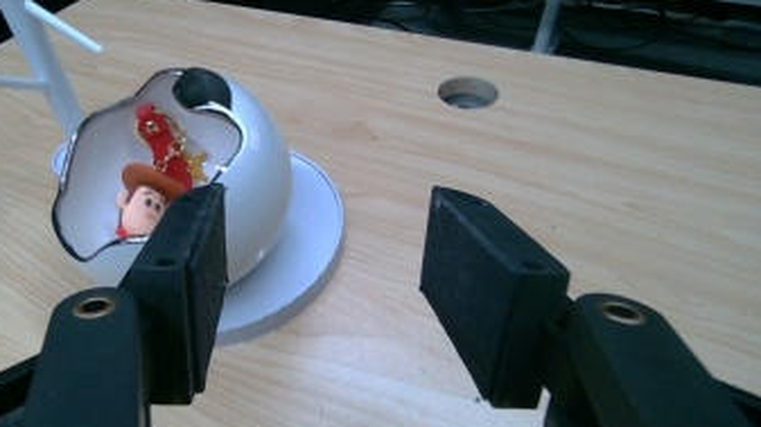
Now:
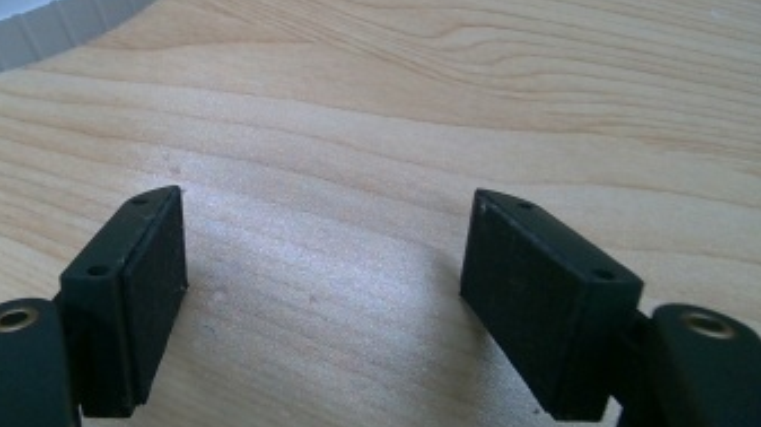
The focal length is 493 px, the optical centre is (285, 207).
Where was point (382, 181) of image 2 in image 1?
out of view
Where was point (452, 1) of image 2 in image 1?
hidden
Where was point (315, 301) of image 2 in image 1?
out of view
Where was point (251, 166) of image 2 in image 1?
[358, 412]
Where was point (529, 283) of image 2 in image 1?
on the gripper
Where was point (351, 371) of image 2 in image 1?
out of view
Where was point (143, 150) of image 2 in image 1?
[305, 397]
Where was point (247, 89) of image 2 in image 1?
[357, 365]
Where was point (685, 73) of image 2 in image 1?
hidden
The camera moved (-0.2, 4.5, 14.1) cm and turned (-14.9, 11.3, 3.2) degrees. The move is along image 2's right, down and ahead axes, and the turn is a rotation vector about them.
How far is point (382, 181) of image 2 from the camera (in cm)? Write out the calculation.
Match in image 1: out of view, so can't triangulate
Depth ≈ 12.0 cm
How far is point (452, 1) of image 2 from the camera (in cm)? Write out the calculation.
Match in image 1: hidden, so can't triangulate
Depth ≈ 15.1 cm
